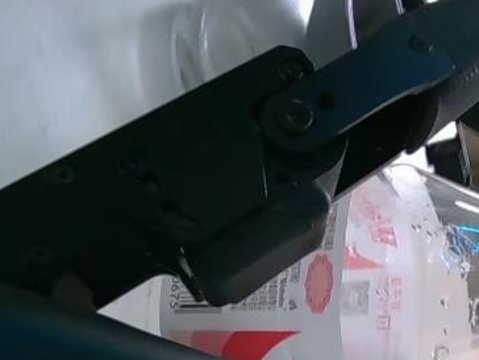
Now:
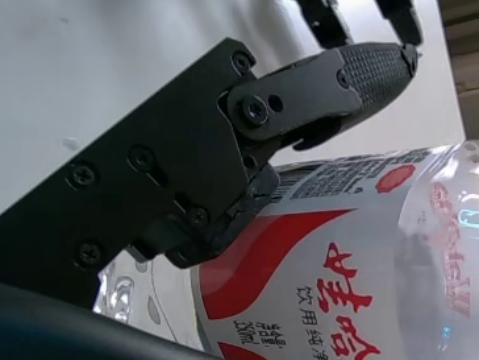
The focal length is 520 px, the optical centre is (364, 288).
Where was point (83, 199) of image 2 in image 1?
on the gripper
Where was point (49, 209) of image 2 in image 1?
on the gripper
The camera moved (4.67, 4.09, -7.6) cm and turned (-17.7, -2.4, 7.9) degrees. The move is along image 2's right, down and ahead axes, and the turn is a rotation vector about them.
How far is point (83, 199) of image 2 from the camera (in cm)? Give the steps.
Match in image 1: it moves with the camera, so can't triangulate
Estimated depth ≈ 7.2 cm
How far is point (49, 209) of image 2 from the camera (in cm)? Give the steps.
Match in image 1: it moves with the camera, so can't triangulate
Estimated depth ≈ 7.0 cm
